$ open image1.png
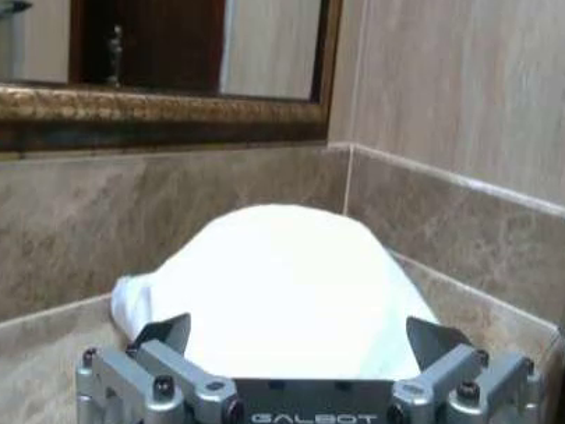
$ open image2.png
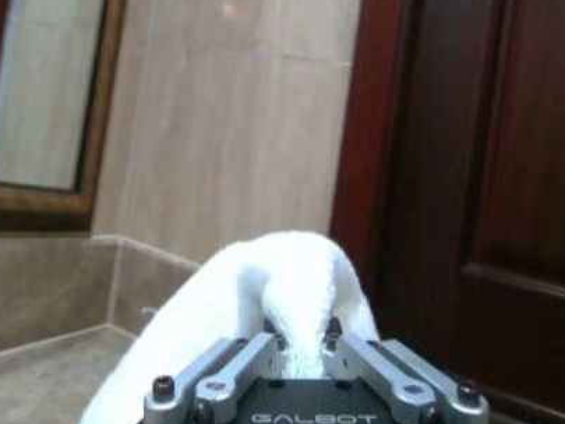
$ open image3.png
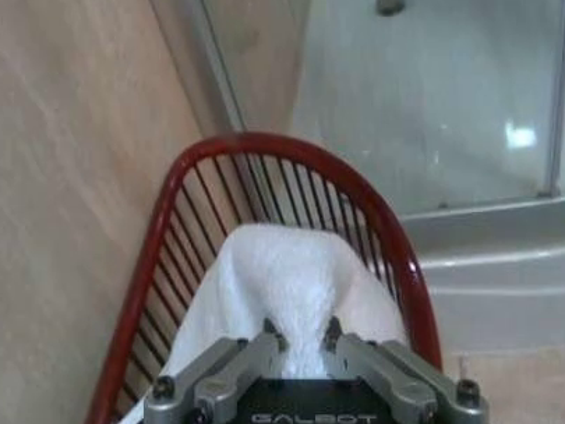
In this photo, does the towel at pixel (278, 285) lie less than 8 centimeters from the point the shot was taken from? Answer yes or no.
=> no
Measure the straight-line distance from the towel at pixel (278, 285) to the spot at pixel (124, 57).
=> That's roughly 27.1 centimeters.
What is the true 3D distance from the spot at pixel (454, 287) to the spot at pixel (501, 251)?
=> They're about 6.5 centimeters apart.
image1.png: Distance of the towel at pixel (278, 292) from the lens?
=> Close to 36.9 centimeters.
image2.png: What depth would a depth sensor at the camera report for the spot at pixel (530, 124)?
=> I'd say 69.5 centimeters.
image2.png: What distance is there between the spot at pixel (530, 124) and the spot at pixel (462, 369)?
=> 30.0 centimeters
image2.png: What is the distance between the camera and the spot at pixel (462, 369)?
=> The depth is 71.2 centimeters.
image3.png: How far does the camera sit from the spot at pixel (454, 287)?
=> It's roughly 57.8 centimeters from the lens.
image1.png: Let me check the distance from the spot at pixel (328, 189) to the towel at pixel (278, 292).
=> They're about 39.7 centimeters apart.
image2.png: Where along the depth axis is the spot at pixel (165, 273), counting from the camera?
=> 75.6 centimeters from the camera.
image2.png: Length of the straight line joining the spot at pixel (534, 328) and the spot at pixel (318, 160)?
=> Best guess: 36.8 centimeters.
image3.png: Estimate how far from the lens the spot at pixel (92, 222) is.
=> Its depth is about 33.7 centimeters.
